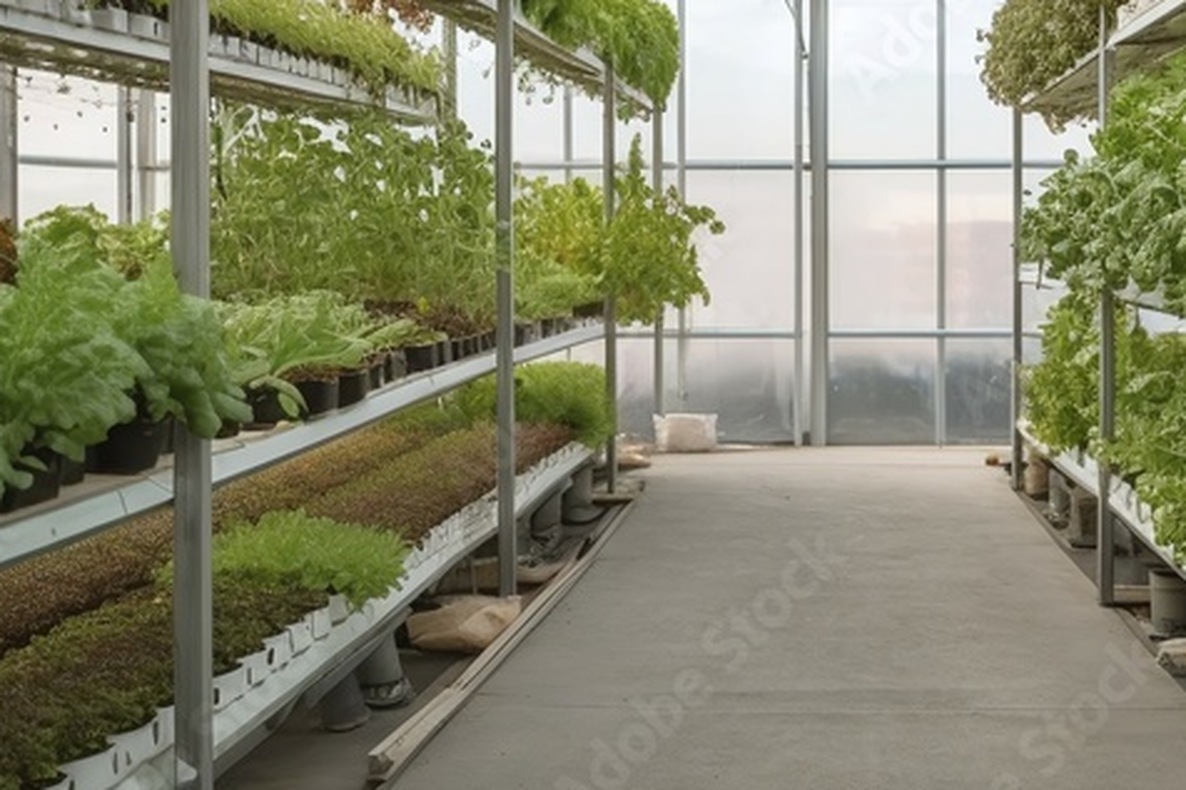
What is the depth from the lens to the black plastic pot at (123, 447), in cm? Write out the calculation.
Edges: (91, 447), (166, 447)
True size parallel to the image plane ≈ 14.2 cm
Apparent size = 166 - 91 = 75 px
Focal length ≈ 1590 px
Distance from the camera = focal length * true size / apparent size = 1590 * 14.2 / 75 = 301.0 cm
